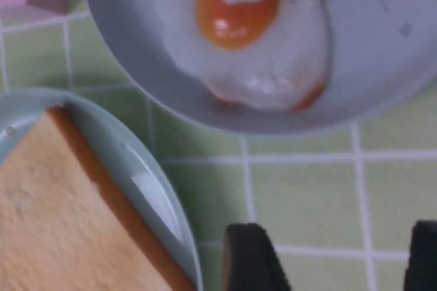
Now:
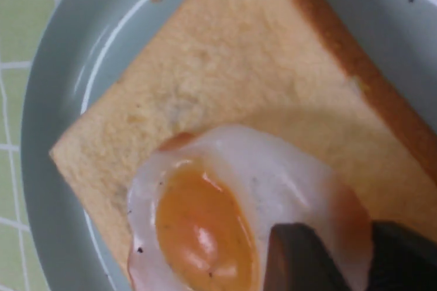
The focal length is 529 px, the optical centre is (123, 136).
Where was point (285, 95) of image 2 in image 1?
[70, 191]
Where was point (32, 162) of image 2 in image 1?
out of view
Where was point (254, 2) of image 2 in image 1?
[53, 143]
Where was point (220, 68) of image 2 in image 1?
[40, 177]
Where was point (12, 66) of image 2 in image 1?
out of view
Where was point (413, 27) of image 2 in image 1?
[128, 157]
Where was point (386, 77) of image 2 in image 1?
[119, 181]
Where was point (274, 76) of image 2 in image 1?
[64, 181]
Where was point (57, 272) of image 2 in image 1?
out of view
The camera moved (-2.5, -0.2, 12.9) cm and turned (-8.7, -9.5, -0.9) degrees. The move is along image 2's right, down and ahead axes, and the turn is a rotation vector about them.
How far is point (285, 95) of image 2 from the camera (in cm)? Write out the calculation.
In image 1: (70, 191)
Lens distortion: small
Without the rotation = (70, 191) rotated by (8.7, 9.5, 0.9) degrees = (158, 110)
Shift in x = 158 - 285 = -127 px
Pixels from centre = 158 - 123 = 35 px
Depth = (focal length × move right - pixels from centre × move ahead) / shift = (529 × (-2.5) - 35 × 12.9) / (-127) = (-1322.5 - 451.5) / (-127) = -1774 / (-127) = 14.0 cm
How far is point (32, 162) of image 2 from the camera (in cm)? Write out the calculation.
In image 1: out of view, so can't triangulate
Depth ≈ 22.0 cm
